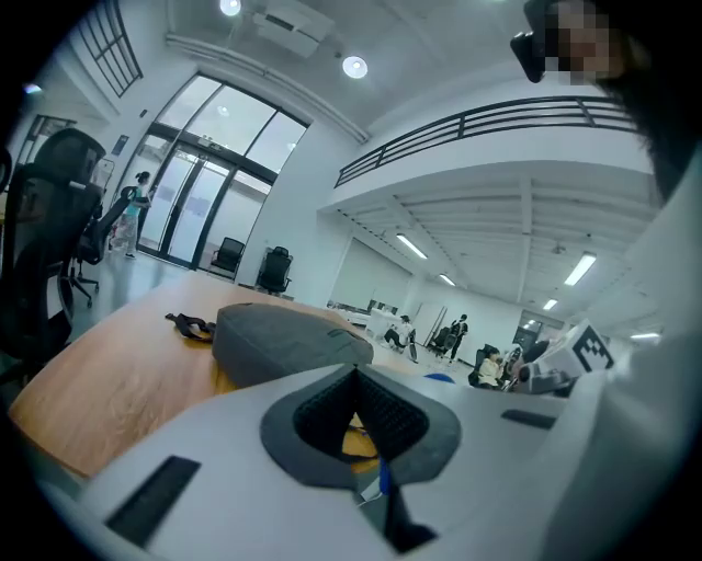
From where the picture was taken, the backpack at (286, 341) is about 256 millimetres away.
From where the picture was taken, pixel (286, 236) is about 3578 millimetres away.
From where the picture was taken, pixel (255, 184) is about 3160 millimetres away.
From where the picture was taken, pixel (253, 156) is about 2932 millimetres away.
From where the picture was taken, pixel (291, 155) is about 3208 millimetres away.
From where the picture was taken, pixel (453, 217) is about 2431 millimetres away.
